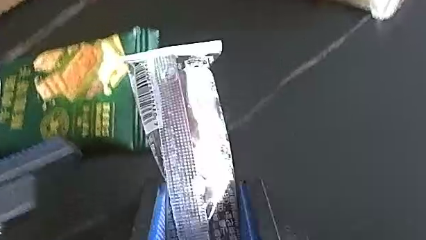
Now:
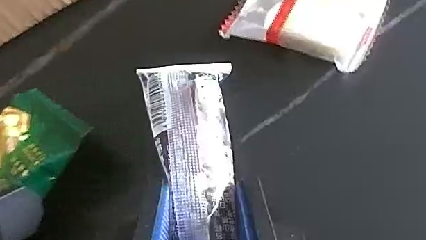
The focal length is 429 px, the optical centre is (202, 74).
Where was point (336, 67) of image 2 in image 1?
[371, 14]
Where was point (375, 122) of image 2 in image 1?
[409, 66]
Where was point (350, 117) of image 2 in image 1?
[386, 61]
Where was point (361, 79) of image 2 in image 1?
[394, 25]
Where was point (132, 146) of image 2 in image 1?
hidden
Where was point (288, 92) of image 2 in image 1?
[326, 36]
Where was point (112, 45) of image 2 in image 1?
out of view
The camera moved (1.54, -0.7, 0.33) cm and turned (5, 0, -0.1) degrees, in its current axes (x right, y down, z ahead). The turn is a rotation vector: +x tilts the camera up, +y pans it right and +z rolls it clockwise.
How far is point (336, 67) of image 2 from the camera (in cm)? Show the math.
Same point in image 1: (371, 14)
Lens distortion: too large to triangulate
Depth by eye ≈ 14.9 cm
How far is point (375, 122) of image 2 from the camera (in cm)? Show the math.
Same point in image 1: (409, 66)
Lens distortion: too large to triangulate
Depth by eye ≈ 13.7 cm
